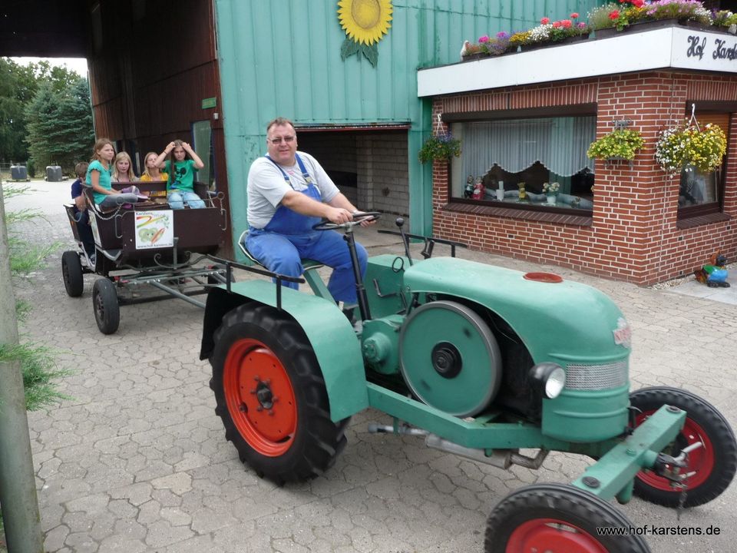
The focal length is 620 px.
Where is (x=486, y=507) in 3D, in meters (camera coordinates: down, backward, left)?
(1.13, -3.02, -0.57)

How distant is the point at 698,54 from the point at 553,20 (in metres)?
4.78

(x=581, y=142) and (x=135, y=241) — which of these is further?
(x=581, y=142)

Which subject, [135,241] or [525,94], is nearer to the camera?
[135,241]

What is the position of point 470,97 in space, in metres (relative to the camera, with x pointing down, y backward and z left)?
(-2.62, -9.02, -1.48)

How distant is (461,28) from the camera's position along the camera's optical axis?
33.0 feet

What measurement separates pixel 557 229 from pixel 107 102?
40.1ft

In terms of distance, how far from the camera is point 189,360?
5.10m

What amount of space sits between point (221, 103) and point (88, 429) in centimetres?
531

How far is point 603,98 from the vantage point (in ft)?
23.9

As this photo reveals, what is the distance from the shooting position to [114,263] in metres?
6.43

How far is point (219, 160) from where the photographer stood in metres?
8.38

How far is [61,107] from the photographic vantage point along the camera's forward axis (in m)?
40.5

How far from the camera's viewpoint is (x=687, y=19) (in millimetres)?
6660

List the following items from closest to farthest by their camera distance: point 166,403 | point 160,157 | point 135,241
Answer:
1. point 166,403
2. point 135,241
3. point 160,157

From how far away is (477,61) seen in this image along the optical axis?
8516 millimetres

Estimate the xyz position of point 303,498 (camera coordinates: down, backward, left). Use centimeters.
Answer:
(111, -309, 32)

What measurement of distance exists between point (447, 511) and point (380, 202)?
9.07 metres

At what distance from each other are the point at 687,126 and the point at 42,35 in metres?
15.4

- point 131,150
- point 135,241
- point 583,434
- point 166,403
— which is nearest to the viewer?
point 583,434

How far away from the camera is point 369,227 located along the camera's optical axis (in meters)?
12.3

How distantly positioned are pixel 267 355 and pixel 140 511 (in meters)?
0.95
